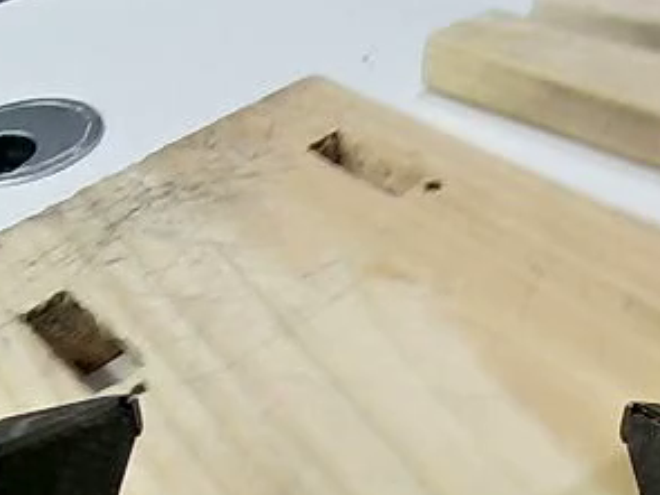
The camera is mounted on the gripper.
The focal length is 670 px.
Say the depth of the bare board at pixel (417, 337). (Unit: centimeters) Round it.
roughly 15 centimeters
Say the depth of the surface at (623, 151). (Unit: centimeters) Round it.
roughly 23 centimeters
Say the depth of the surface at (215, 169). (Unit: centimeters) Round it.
roughly 20 centimeters
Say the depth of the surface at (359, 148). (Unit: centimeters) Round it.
roughly 21 centimeters
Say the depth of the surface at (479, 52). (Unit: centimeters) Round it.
roughly 25 centimeters
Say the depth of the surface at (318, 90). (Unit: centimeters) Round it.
roughly 23 centimeters
